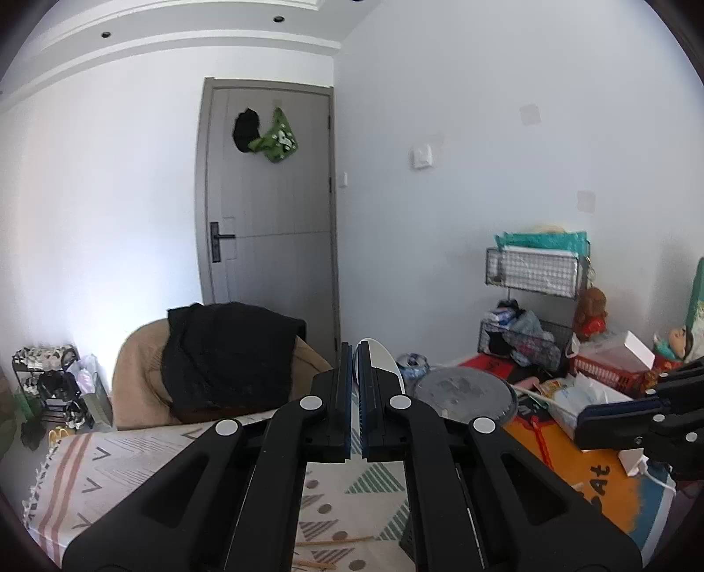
What's the range from the camera to the surface at <175, 213>? Measure in cm. Leave out the unit.

127

How far from the camera would you say the surface at <343, 175> is? Measure in cm. Leave out the unit.

158

How much greater is the camera distance to the surface at <327, 131> than to the surface at <142, 330>? Measure in cm. Leave out the unit.

115

Find the depth of the surface at <207, 108>. Measure in cm. Leave out the unit.

120

nearer the camera? the surface at <377, 204> or the surface at <301, 306>

surface at <377, 204>

What is the true 3D distance from the surface at <377, 204> to the surface at <301, 306>? Measure in cm. Leave out the unit.

83

